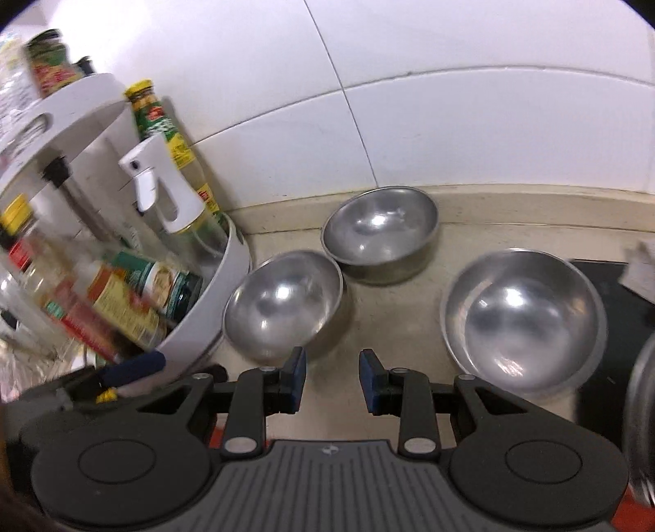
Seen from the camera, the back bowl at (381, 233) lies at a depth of 32.3 cm.
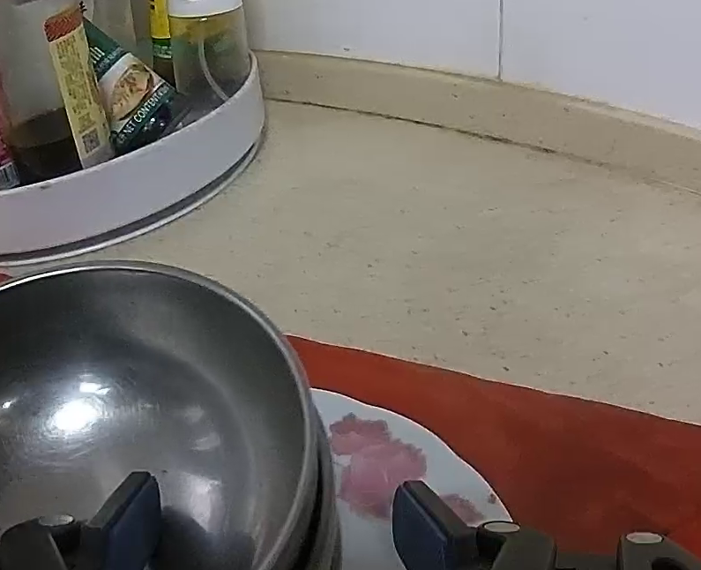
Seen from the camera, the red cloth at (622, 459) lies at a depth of 24.2 cm.
